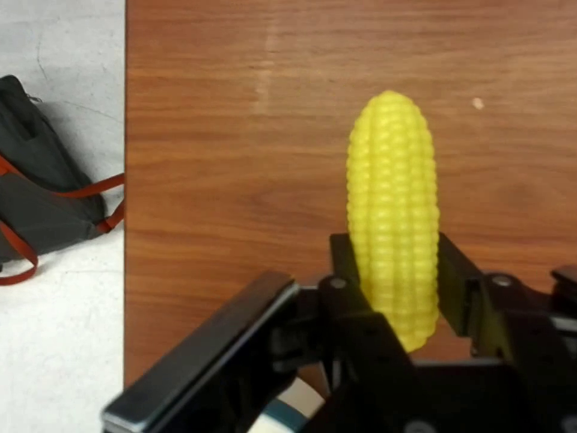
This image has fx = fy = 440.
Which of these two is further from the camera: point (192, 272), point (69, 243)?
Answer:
point (69, 243)
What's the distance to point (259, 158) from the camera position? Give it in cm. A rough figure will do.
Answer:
25
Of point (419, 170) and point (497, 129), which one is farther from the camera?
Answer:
point (497, 129)
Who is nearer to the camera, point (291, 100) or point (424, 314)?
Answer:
point (424, 314)
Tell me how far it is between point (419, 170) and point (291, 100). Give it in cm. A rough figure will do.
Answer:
11
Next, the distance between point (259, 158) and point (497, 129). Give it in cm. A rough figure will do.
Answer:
13
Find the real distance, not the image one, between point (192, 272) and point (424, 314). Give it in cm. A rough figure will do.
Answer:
15
